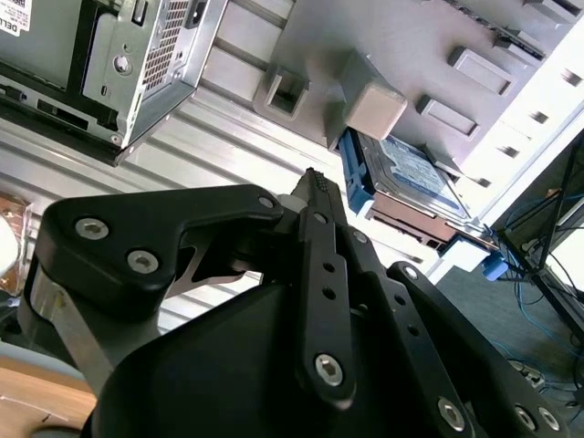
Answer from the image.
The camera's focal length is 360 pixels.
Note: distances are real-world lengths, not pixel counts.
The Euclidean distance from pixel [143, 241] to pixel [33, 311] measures 3.3 cm.
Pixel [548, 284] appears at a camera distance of 104.1 cm.
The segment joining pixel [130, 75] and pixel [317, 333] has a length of 16.5 cm.
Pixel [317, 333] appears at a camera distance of 7.0 cm.
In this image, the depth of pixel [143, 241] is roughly 7.7 cm.
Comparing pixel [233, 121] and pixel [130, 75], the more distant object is pixel [233, 121].
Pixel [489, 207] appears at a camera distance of 40.4 cm.
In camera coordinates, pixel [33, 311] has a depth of 8.3 cm.
